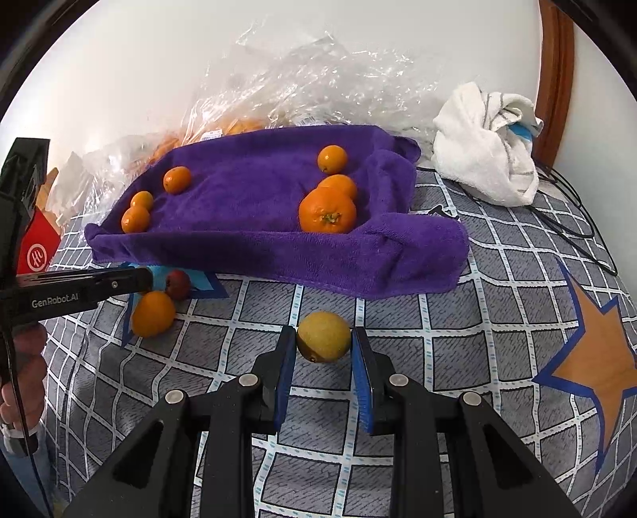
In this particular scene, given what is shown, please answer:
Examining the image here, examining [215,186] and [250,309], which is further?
[215,186]

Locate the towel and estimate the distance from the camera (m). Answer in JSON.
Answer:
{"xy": [259, 223], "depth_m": 0.213}

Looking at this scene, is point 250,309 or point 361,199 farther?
point 361,199

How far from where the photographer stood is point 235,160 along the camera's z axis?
0.30 metres

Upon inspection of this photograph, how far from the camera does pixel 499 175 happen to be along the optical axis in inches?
6.82

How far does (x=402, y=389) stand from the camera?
70 mm

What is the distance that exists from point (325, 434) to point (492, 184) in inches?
9.56

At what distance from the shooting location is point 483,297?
0.14 m

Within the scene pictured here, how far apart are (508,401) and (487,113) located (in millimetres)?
269

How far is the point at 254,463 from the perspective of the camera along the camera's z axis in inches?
3.92

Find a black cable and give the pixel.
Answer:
(584, 236)

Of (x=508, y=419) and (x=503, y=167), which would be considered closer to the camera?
(x=508, y=419)

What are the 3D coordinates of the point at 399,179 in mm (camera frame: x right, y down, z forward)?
(64, -77, 190)

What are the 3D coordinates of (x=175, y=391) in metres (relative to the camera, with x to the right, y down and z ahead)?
(-0.049, 0.040, 0.063)

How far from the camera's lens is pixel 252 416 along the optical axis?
0.06m

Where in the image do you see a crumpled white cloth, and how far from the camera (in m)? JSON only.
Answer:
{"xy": [486, 144], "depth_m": 0.171}

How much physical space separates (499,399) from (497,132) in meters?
0.26

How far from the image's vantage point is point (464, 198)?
217 millimetres

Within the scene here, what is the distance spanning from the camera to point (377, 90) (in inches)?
11.73

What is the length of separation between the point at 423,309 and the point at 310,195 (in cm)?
11.2

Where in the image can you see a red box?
[38, 247]
